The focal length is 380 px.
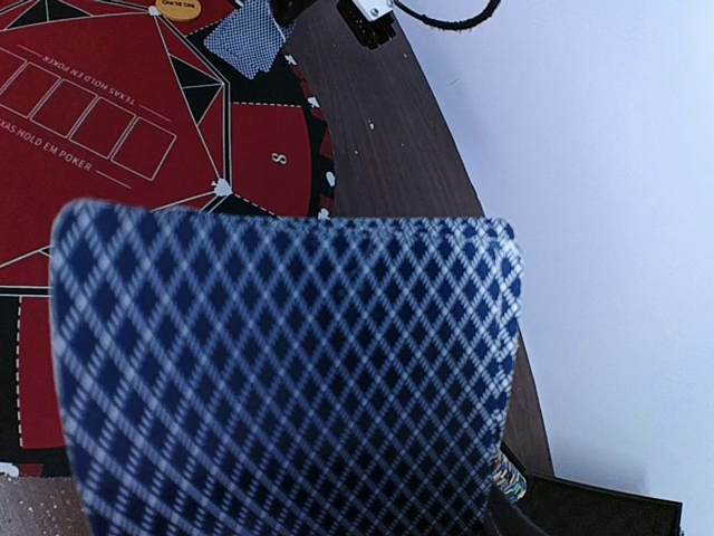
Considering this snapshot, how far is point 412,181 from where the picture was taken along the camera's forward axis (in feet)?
1.411

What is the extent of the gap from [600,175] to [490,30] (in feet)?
0.888

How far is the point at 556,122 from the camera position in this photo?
43.1 centimetres

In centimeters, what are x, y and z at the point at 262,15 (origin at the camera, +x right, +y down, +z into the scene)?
(-10.1, -25.2, 31.6)

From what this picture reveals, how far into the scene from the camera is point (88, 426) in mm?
41

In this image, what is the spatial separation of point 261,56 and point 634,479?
0.709 meters

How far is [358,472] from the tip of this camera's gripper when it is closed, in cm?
4.2

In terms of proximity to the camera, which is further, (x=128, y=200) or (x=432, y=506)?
(x=128, y=200)

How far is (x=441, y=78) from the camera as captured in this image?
54.3 cm

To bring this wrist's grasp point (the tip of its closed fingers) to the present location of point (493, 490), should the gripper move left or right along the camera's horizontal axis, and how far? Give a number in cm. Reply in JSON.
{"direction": "right", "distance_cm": 2.6}

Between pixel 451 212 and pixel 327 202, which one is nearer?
pixel 327 202

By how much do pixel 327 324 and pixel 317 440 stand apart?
19 mm

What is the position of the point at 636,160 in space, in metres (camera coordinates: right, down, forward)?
(0.332, -0.127, 0.365)

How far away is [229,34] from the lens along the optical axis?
0.310 meters

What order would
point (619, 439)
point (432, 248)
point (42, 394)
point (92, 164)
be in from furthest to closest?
point (619, 439)
point (92, 164)
point (42, 394)
point (432, 248)

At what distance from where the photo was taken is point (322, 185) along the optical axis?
0.335 meters

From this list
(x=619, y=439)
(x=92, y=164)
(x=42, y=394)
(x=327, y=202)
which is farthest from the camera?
(x=619, y=439)

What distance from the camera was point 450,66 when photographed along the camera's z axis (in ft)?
1.729

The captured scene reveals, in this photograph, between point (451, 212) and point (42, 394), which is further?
point (451, 212)

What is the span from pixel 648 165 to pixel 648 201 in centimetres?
4.3

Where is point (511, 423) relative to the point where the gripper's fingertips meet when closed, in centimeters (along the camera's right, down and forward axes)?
(18.5, 14.3, 32.9)

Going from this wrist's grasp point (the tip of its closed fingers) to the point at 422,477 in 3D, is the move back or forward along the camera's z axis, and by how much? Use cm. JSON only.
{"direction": "back", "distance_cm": 3.4}

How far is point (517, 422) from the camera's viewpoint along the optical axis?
0.432 m

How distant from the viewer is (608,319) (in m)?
0.413

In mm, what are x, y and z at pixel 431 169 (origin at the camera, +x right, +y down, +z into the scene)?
(87, -122, 465)

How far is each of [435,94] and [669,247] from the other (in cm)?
40.8

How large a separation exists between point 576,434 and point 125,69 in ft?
2.211
